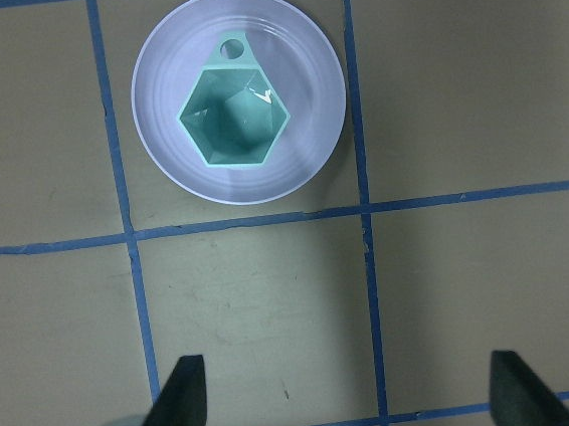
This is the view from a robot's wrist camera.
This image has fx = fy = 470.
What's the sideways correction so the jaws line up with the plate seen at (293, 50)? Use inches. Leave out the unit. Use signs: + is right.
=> -1.2
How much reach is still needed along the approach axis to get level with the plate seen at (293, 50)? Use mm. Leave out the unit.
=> 309
